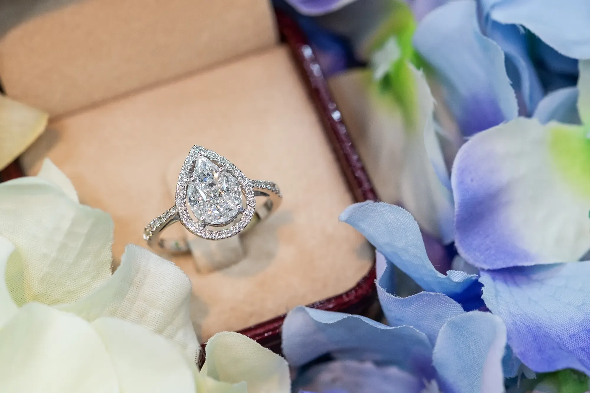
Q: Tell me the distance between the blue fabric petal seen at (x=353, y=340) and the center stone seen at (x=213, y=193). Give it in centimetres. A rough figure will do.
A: 3 centimetres
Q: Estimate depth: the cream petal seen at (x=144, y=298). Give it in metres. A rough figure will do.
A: 0.11 metres
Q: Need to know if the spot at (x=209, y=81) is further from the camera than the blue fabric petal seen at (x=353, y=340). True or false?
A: true
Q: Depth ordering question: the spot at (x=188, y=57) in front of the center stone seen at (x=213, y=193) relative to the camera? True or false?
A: false
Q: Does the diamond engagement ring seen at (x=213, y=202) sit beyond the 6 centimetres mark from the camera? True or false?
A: true
